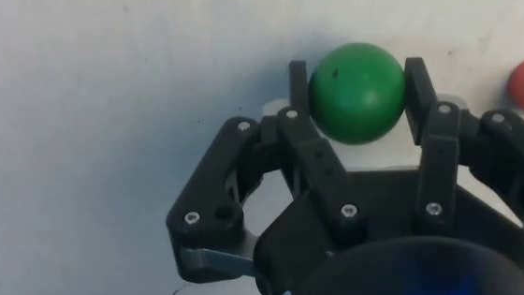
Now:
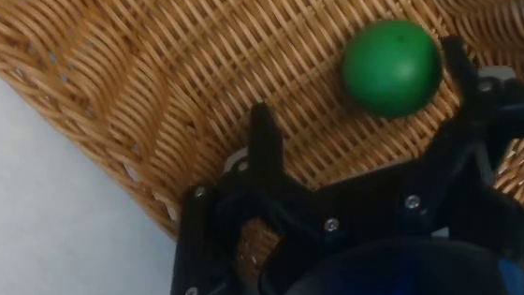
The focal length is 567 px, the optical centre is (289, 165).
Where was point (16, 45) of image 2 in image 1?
out of view
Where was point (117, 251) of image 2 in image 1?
out of view
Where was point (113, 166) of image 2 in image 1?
out of view
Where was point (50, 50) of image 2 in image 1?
out of view
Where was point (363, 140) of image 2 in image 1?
out of view
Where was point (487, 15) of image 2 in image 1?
out of view
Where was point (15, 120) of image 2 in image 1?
out of view
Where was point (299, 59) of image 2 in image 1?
out of view
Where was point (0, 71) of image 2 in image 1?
out of view
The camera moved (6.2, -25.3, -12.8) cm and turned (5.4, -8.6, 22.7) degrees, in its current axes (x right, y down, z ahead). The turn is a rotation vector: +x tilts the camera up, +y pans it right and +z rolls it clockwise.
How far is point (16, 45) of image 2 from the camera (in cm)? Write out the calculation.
Match in image 1: out of view, so can't triangulate
Estimated depth ≈ 21.3 cm
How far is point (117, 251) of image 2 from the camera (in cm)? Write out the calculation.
Match in image 1: out of view, so can't triangulate
Estimated depth ≈ 32.1 cm
